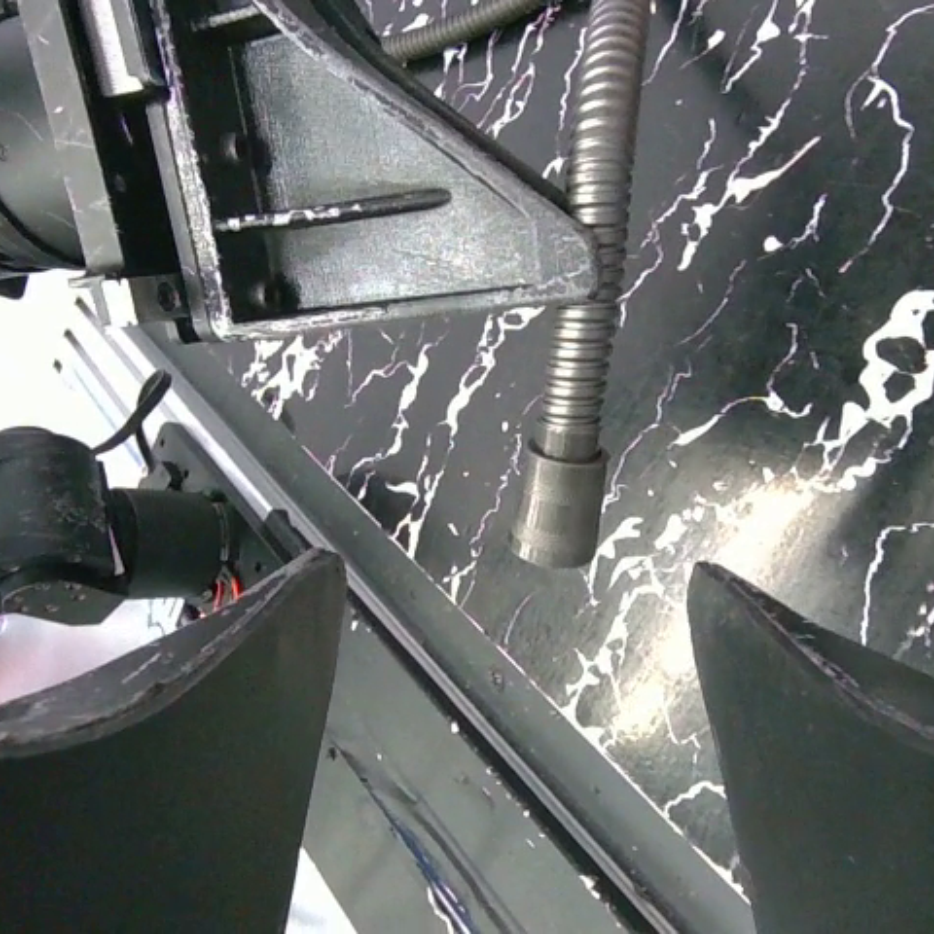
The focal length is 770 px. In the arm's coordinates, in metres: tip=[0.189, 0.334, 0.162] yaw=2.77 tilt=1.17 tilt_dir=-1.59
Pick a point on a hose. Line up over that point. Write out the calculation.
Hose: pixel (596, 195)
Where the gripper would land: (778, 586)
Gap right in the image ≈ 0.017 m, after correcting for the viewing angle (in raw pixels, the point is left of the landing spot)
Gap up in the image ≈ 0.078 m
Image right, in the arm's axes = (cos(yaw), sin(yaw)) = (cos(2.77), sin(2.77)) = (-0.932, 0.363)
Image up, in the arm's axes = (-sin(yaw), cos(yaw)) = (-0.363, -0.932)
Move = gap right × image right + gap up × image up = 0.017 × (-0.932, 0.363) + 0.078 × (-0.363, -0.932) = (-0.044, -0.067) m
Goal = tip + move = (0.189, 0.334) + (-0.044, -0.067) = (0.145, 0.267) m
Distance to move = √((-0.044)² + (-0.067)²) = 0.080 m
Lined up already (within 0.02 m)? 0.080 ≥ 0.02, so no
